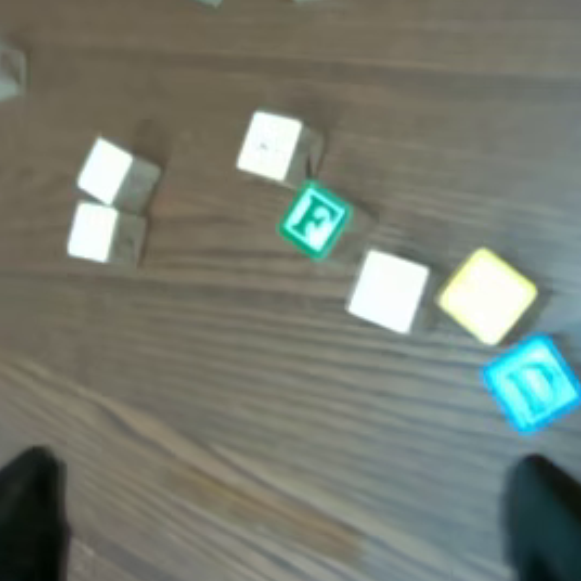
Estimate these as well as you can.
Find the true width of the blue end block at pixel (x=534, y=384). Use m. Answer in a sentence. The true width of the blue end block at pixel (x=534, y=384) is 0.029 meters.
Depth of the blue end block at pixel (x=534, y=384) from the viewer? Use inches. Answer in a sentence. In camera coordinates, the blue end block at pixel (x=534, y=384) has a depth of 10.9 inches.
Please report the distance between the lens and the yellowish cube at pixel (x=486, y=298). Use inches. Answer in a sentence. Looking through the camera, the yellowish cube at pixel (x=486, y=298) is about 11.4 inches away.
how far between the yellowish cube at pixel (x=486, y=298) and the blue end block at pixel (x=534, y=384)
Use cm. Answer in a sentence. The vector from the yellowish cube at pixel (x=486, y=298) to the blue end block at pixel (x=534, y=384) has a length of 3.9 centimeters.
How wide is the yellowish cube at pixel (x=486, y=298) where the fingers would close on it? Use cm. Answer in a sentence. The yellowish cube at pixel (x=486, y=298) has a width of 3.2 centimeters.
